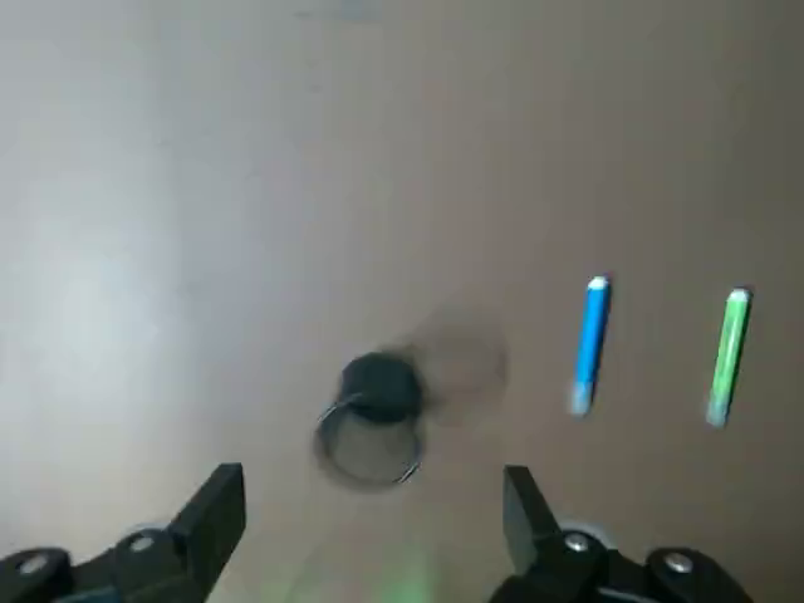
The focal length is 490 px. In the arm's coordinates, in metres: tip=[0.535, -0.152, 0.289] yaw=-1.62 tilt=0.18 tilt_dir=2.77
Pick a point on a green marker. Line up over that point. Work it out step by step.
Green marker: pixel (726, 357)
Where the gripper would land: (412, 275)
Error right in the image: about 0.281 m
Error up in the image: about -0.074 m
Image right, in the arm's axes = (cos(yaw), sin(yaw)) = (cos(-1.62), sin(-1.62)) = (-0.049, -0.999)
Image up, in the arm's axes = (-sin(yaw), cos(yaw)) = (0.999, -0.049)
Move = error right * image right + error up * image up = 0.281 * (-0.049, -0.999) + (-0.074) * (0.999, -0.049) = (-0.088, -0.277) m
Target = tip + move = (0.535, -0.152) + (-0.088, -0.277) = (0.447, -0.429) m
Distance to move = sqrt((-0.088)^2 + (-0.277)^2) = 0.291 m
Lined up to begin with (within 0.02 m)? 0.291 >= 0.02, so no
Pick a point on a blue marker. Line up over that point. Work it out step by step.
Blue marker: pixel (588, 344)
Where the gripper would land: (412, 275)
Error right in the image: about 0.157 m
Error up in the image: about -0.063 m
Image right, in the arm's axes = (cos(yaw), sin(yaw)) = (cos(-1.62), sin(-1.62)) = (-0.049, -0.999)
Image up, in the arm's axes = (-sin(yaw), cos(yaw)) = (0.999, -0.049)
Move = error right * image right + error up * image up = 0.157 * (-0.049, -0.999) + (-0.063) * (0.999, -0.049) = (-0.071, -0.154) m
Target = tip + move = (0.535, -0.152) + (-0.071, -0.154) = (0.464, -0.306) m
Distance to move = sqrt((-0.071)^2 + (-0.154)^2) = 0.170 m
Lined up to begin with (within 0.02 m)? 0.170 >= 0.02, so no
